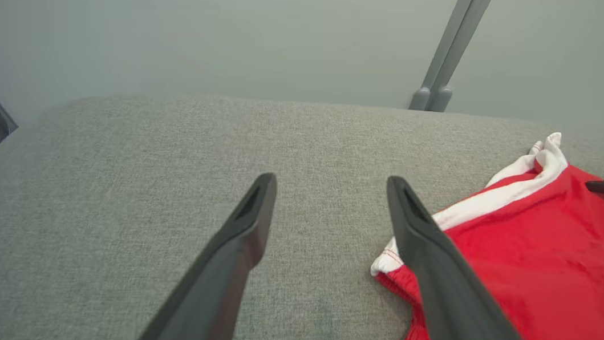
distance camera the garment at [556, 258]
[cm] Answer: About 20 cm
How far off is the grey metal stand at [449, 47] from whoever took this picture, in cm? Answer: About 52 cm
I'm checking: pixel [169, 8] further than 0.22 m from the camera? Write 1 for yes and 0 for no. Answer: 1
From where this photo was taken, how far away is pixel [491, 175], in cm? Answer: About 26 cm
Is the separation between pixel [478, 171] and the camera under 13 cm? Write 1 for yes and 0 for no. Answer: 0
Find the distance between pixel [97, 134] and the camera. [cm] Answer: About 27 cm
